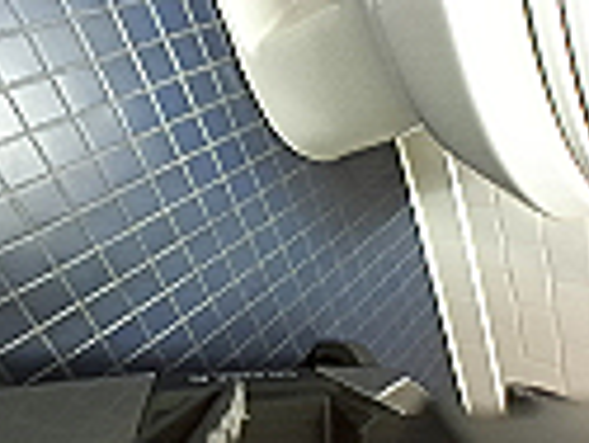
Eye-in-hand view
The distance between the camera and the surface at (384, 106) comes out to 56.6 centimetres.
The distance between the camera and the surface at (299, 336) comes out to 77.2 centimetres.
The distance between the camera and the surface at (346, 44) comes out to 54.7 centimetres.
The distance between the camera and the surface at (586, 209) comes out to 45.3 centimetres.
